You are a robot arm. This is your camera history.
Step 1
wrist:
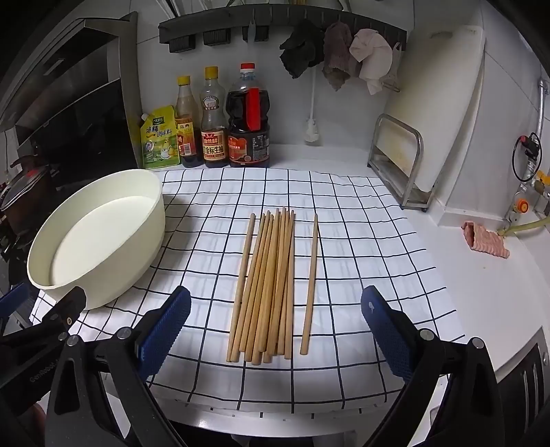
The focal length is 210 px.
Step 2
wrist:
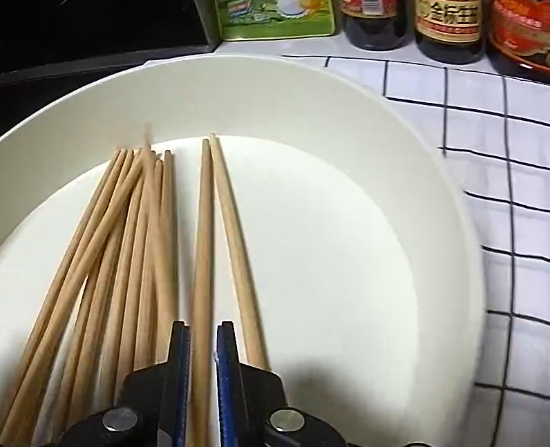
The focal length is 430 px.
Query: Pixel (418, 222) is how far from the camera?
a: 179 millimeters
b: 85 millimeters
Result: a: 179 millimeters
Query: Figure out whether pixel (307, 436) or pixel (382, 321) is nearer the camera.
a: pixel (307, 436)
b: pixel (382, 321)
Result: a: pixel (307, 436)
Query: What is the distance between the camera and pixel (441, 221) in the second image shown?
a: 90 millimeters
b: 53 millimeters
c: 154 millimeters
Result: c: 154 millimeters
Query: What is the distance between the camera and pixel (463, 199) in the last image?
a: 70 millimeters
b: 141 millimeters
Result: b: 141 millimeters
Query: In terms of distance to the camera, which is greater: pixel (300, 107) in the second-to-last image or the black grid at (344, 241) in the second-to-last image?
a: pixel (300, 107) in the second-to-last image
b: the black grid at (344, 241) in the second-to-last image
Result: a: pixel (300, 107) in the second-to-last image
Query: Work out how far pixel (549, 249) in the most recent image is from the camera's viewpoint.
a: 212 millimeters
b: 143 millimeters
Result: a: 212 millimeters
